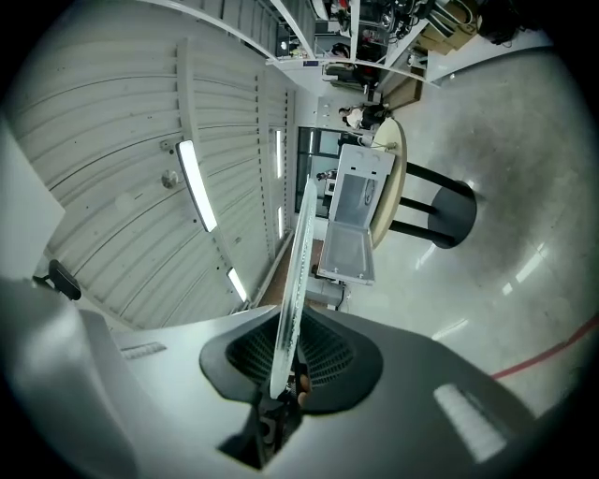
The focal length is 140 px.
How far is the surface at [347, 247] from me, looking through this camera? 27.9 in
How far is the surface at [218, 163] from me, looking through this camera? 87.8 in
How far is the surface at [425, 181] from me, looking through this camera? 52.8 in
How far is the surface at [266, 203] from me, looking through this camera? 177.4 in
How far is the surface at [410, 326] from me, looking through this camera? 43.9 in
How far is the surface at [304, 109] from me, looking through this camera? 154.5 in
